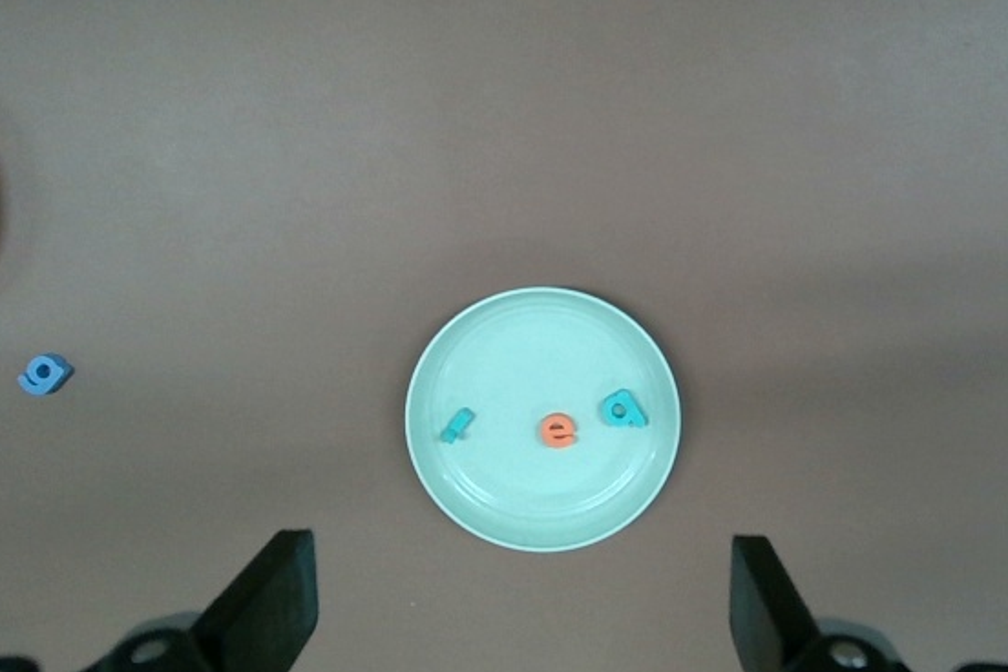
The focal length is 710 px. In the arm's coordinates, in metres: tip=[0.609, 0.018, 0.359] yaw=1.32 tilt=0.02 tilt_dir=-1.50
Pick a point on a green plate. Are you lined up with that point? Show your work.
Green plate: pixel (528, 355)
Where the gripper would land: (565, 316)
Offset right in the picture ≈ -0.027 m
Offset up in the picture ≈ -0.030 m
Picture right, in the arm's axes = (cos(yaw), sin(yaw)) = (cos(1.32), sin(1.32)) = (0.248, 0.969)
Picture up, in the arm's axes = (-sin(yaw), cos(yaw)) = (-0.969, 0.248)
Move = offset right × picture right + offset up × picture up = -0.027 × (0.248, 0.969) + (-0.030) × (-0.969, 0.248) = (0.022, -0.034) m
Goal = tip + move = (0.609, 0.018) + (0.022, -0.034) = (0.631, -0.016) m
Length of the move = √(0.022² + (-0.034)²) = 0.040 m
Lined up (within 0.02 m)? 0.040 ≥ 0.02, so no
